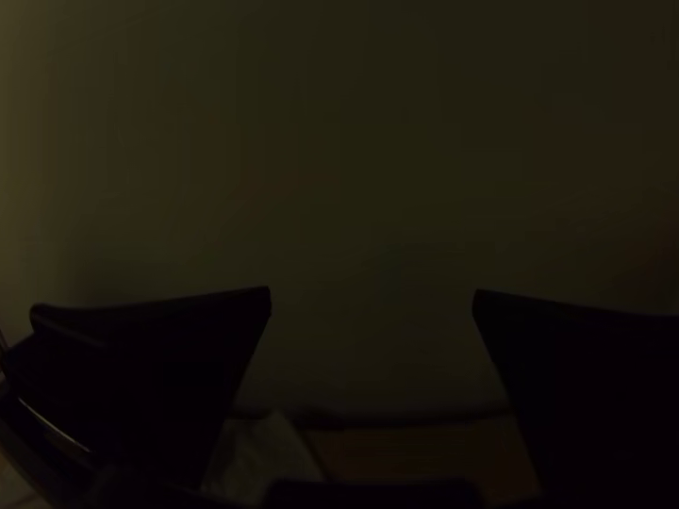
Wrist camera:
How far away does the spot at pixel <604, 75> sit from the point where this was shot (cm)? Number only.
22.4

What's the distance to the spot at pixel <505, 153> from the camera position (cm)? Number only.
27.9

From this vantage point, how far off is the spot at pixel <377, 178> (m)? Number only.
0.302

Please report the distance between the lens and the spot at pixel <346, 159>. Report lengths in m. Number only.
0.297

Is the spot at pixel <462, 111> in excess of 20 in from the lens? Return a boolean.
False

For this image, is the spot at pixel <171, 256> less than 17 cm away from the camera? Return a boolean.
False

